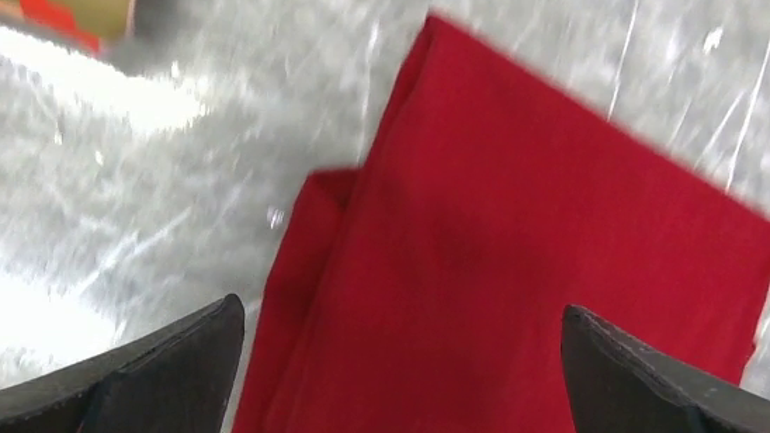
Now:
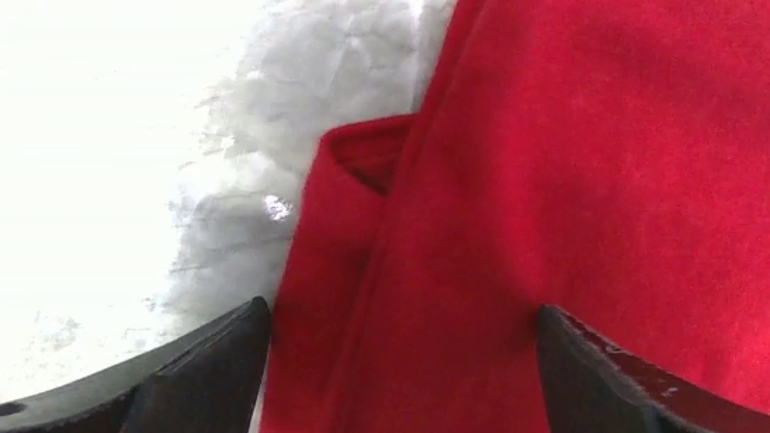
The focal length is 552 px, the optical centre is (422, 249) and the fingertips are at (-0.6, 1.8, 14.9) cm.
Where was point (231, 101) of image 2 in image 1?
[252, 152]
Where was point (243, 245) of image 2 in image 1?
[250, 241]
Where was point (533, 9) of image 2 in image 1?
[427, 112]
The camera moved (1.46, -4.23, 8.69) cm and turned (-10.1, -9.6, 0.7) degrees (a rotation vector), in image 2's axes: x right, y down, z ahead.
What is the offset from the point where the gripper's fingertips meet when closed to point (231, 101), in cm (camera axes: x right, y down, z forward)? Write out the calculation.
Match in image 1: (252, 152)
Lens distortion: small
With the camera's turn undone = (252, 152) rotated by (10.1, 9.6, -0.7) degrees = (342, 55)
Shift in x = 342 - 231 = 111 px
Pixels from centre = 342 - 422 = -80 px
Depth = (focal length · move right - pixels from centre · move ahead) / shift = (552 · 1.46 - (-80) · 8.69) / 111 = (805.92 - (-695.2)) / 111 = 1501.12 / 111 = 13.5 cm
Right of the camera = (x - centre x) · depth / focal length = (231 - 422) · 13.5 / 552 = -4.7 cm
Down from the camera = (y - centre y) · depth / focal length = (101 - 249) · 13.5 / 552 = -3.6 cm
Offset = (right, down, depth) - fingertips = (-4.7, -3.6, 13.5) - (-0.6, 1.8, 14.9) = (-4.1, -5.4, -1.4) cm
If I closed now, would that point be between the fingertips? no
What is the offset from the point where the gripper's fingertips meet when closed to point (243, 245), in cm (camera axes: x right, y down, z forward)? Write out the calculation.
Match in image 1: (250, 241)
Lens distortion: small
With the camera's turn undone = (250, 241) rotated by (10.1, 9.6, -0.7) degrees = (345, 146)
Shift in x = 345 - 243 = 102 px
Pixels from centre = 345 - 422 = -77 px
Depth = (focal length · move right - pixels from centre · move ahead) / shift = (552 · 1.46 - (-77) · 8.69) / 102 = (805.92 - (-669.13)) / 102 = 1475.05 / 102 = 14.5 cm
Right of the camera = (x - centre x) · depth / focal length = (243 - 422) · 14.5 / 552 = -4.7 cm
Down from the camera = (y - centre y) · depth / focal length = (245 - 249) · 14.5 / 552 = -0.1 cm
Offset = (right, down, depth) - fingertips = (-4.7, -0.1, 14.5) - (-0.6, 1.8, 14.9) = (-4.1, -1.9, -0.4) cm
If I closed now, would that point be between the fingertips? maybe
